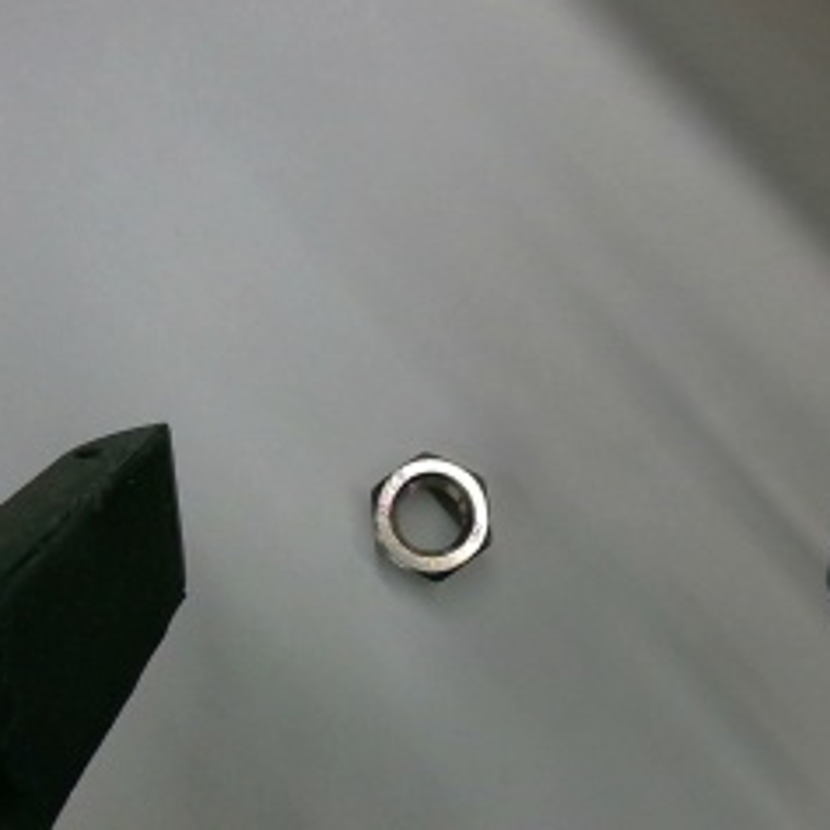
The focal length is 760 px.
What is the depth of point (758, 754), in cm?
14.1
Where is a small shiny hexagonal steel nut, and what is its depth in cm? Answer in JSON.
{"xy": [432, 474], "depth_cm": 14.1}
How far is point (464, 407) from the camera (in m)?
0.15
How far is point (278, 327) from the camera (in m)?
0.15
